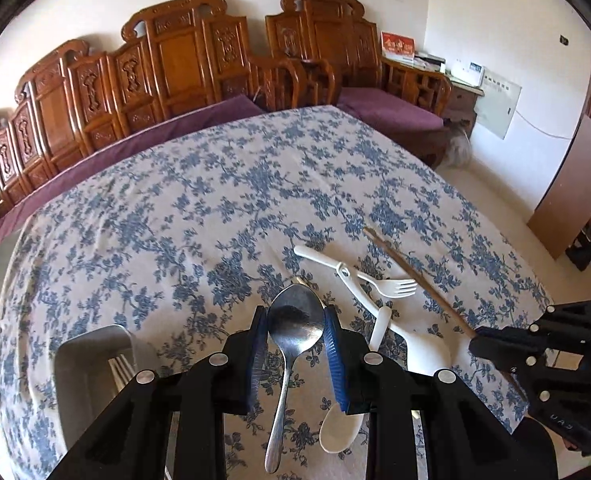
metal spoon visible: YES
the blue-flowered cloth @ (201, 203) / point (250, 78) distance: 1.00 m
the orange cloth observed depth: No orange cloth in view
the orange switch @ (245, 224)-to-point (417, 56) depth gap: Can't see any orange switch
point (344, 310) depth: 0.25 m
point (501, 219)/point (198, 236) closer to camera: Point (198, 236)
